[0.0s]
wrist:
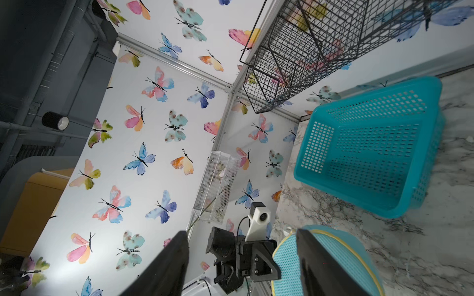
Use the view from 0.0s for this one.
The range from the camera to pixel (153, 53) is 30.0 in.
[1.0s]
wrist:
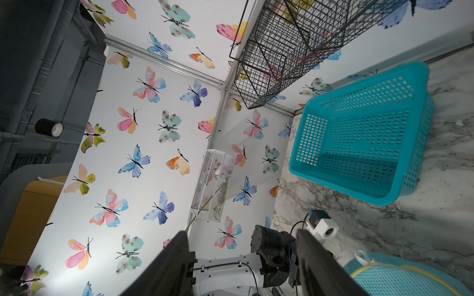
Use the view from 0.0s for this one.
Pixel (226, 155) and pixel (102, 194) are 22.9 in apart.
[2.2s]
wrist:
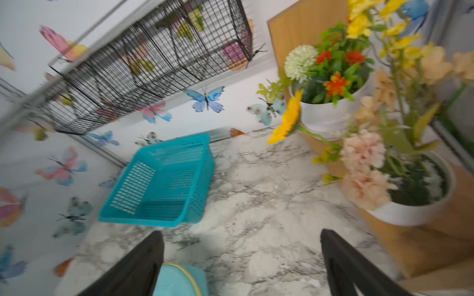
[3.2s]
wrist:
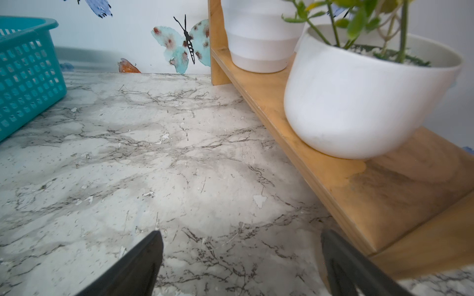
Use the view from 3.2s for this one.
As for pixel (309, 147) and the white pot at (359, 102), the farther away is pixel (309, 147).
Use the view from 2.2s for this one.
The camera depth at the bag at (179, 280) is 11.4 in.
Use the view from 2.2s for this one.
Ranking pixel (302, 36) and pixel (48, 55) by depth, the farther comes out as pixel (48, 55).
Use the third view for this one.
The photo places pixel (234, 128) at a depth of 23.8 in.
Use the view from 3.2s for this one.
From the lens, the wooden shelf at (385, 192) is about 4.7 in away.
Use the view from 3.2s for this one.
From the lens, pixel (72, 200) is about 7.0 in away.
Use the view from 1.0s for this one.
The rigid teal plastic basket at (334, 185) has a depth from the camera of 15.9 in.
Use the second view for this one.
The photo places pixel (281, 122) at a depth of 36.8 in.
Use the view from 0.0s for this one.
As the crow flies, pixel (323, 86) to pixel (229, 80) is 15.8 in.
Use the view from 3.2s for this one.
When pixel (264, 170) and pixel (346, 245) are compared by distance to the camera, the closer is pixel (346, 245).
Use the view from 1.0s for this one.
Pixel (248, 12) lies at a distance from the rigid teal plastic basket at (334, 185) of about 17.7 in.
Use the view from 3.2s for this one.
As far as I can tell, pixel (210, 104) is 12.6 in from the camera.
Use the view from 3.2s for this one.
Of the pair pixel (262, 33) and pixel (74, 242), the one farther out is pixel (262, 33).
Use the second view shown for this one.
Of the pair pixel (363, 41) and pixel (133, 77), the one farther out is pixel (133, 77).
